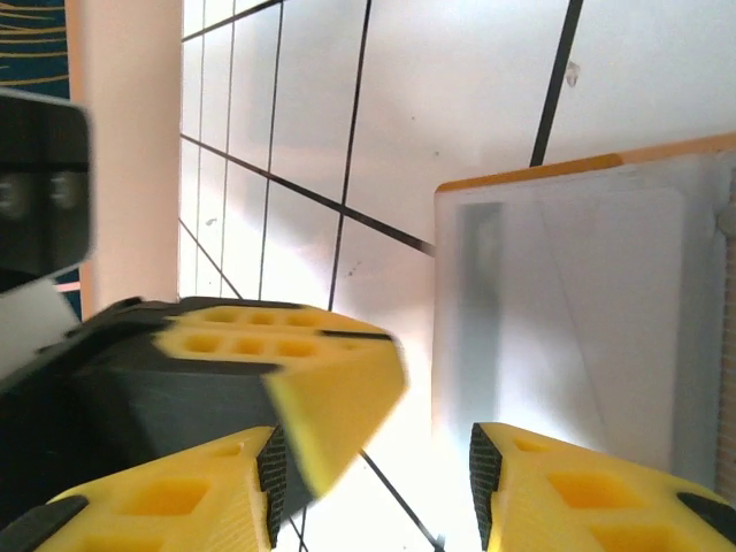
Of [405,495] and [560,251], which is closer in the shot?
[560,251]

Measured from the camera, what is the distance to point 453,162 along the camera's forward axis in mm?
145

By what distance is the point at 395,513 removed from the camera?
0.602ft

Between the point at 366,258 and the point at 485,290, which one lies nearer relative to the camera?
the point at 485,290

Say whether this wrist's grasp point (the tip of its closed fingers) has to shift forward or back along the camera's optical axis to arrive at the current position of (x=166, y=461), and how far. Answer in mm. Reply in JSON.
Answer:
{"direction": "back", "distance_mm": 20}

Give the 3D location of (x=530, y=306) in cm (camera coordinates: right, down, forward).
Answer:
(4.4, 0.7, 12.2)

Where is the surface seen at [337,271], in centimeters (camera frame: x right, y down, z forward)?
(-1.4, -0.4, 21.6)

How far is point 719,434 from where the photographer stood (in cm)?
8.6

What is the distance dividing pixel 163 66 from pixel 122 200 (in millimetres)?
176

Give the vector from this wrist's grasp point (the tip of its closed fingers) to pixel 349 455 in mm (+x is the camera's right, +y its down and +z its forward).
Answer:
(-7, 9, 19)

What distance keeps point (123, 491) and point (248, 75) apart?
30.4cm

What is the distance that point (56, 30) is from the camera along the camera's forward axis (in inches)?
19.76

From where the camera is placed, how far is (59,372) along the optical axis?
0.348ft

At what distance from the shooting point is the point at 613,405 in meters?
0.102

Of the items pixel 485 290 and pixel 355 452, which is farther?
pixel 485 290

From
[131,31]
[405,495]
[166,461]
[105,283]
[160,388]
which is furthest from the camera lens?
[105,283]

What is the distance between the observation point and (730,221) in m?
0.082

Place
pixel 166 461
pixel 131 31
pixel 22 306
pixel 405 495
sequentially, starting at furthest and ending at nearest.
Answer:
1. pixel 131 31
2. pixel 405 495
3. pixel 22 306
4. pixel 166 461

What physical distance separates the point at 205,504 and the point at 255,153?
277mm

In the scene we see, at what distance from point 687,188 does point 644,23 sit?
0.120ft

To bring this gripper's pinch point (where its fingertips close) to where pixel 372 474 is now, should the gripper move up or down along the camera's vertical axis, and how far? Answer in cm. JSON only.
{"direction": "down", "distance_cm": 5.0}

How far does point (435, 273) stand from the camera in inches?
6.13

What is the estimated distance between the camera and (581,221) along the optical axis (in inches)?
4.28

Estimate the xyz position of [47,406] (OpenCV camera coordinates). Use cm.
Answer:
(-7.1, 2.8, 10.0)

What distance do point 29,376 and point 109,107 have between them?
0.557 m

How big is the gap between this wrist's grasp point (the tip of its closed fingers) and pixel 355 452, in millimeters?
22

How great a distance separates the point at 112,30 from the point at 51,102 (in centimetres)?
53.1
